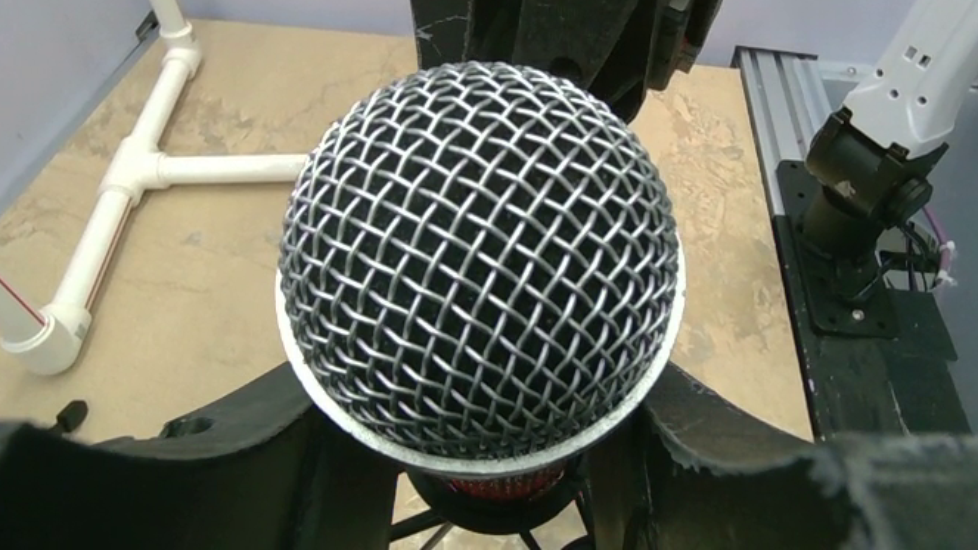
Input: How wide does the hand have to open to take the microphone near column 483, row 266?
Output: 0.051 m.
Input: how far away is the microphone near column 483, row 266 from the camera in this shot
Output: 0.066 m.
